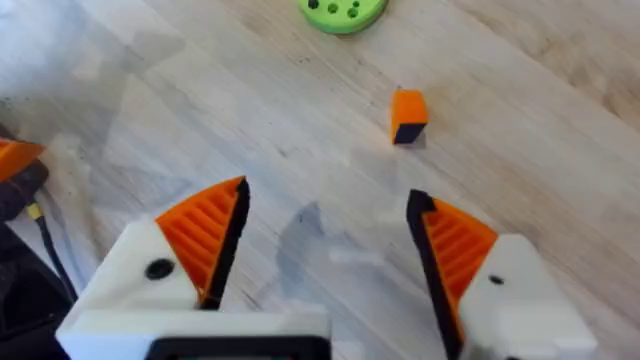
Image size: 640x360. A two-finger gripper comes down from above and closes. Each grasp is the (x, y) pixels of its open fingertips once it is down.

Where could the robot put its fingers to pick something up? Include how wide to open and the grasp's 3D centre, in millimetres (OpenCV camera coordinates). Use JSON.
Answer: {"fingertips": [[382, 110], [436, 109]], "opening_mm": 40, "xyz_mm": [66, -50, 283]}

